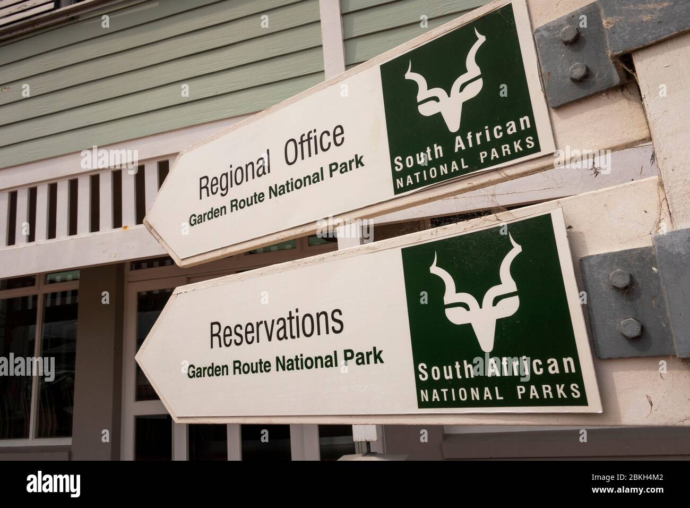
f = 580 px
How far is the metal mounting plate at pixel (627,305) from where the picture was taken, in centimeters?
The metal mounting plate at pixel (627,305) is at a depth of 56.0 cm.
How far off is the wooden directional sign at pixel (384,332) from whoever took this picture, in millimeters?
In camera coordinates, the wooden directional sign at pixel (384,332) has a depth of 722 mm.
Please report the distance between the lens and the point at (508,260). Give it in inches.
The distance between the lens and the point at (508,260) is 25.1 in.
